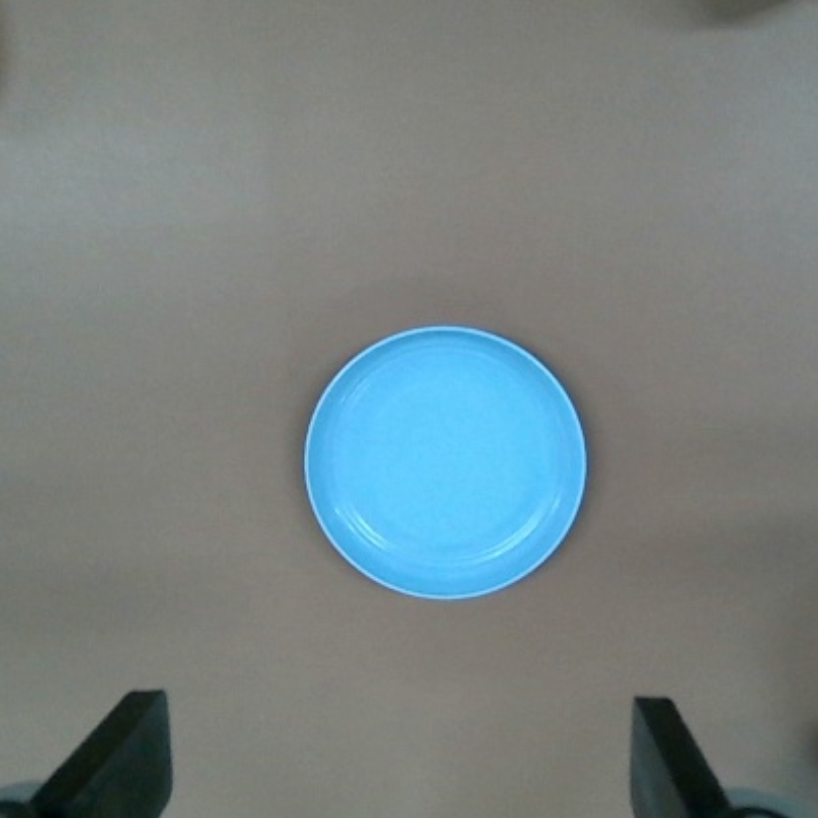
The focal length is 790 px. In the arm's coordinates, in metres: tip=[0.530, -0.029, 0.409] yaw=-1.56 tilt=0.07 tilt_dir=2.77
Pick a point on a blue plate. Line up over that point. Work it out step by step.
Blue plate: pixel (443, 441)
Where the gripper would land: (453, 410)
Error right in the image ~ -0.008 m
Error up in the image ~ -0.023 m
Image right, in the arm's axes = (cos(yaw), sin(yaw)) = (cos(-1.56), sin(-1.56)) = (0.011, -1.000)
Image up, in the arm's axes = (-sin(yaw), cos(yaw)) = (1.000, 0.011)
Move = error right * image right + error up * image up = -0.008 * (0.011, -1.000) + (-0.023) * (1.000, 0.011) = (-0.023, 0.008) m
Target = tip + move = (0.530, -0.029) + (-0.023, 0.008) = (0.507, -0.021) m
Distance to move = sqrt((-0.023)**2 + 0.008**2) = 0.024 m
Lined up to begin with (within 0.02 m)? 0.024 >= 0.02, so no
